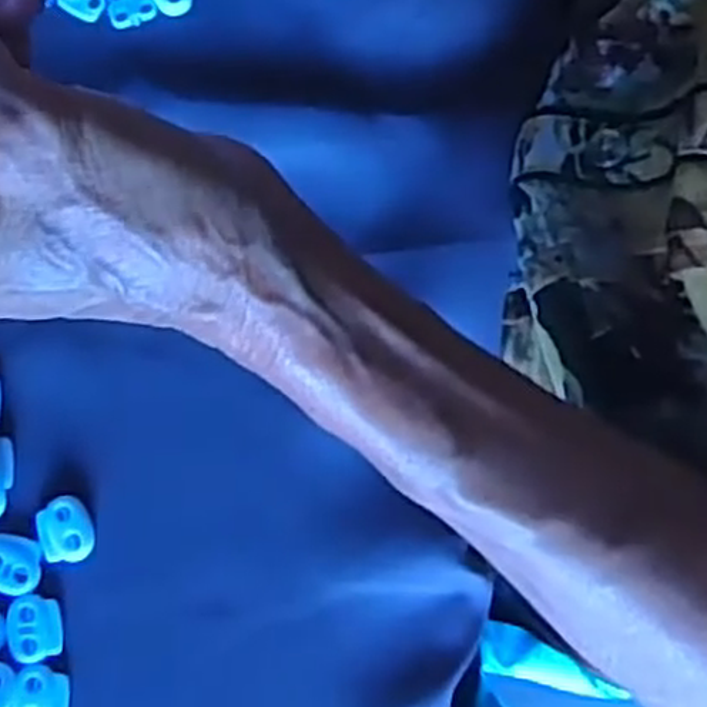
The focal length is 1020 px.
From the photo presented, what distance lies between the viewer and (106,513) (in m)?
0.361

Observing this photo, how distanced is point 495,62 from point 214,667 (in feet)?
0.780

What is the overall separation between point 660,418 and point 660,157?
0.263ft

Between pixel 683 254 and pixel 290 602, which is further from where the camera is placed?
pixel 290 602

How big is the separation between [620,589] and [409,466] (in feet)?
0.199

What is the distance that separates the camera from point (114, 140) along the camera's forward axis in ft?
0.678

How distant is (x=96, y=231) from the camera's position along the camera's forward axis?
20.9cm

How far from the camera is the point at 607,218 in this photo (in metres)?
0.335

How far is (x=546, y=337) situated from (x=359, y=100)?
0.110 metres

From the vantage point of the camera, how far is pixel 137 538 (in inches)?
14.27

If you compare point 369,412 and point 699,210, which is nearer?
point 369,412

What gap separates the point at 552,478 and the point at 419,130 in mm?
161

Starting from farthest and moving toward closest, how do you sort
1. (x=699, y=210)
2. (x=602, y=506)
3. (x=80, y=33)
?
(x=80, y=33), (x=699, y=210), (x=602, y=506)

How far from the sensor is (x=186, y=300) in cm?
22.2

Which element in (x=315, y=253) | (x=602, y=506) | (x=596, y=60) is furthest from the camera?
(x=596, y=60)

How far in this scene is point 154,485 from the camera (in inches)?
14.35

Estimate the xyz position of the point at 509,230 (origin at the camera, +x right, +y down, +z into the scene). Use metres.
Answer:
(0.054, -0.044, 0.363)

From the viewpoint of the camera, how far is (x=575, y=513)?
0.859ft

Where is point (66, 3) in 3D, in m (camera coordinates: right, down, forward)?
(-0.111, -0.136, 0.378)

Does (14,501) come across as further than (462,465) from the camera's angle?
Yes

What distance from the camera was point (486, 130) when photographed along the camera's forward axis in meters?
0.374

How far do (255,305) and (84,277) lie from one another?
3.8cm

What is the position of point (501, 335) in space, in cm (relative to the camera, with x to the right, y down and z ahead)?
(5.3, -0.7, 38.5)
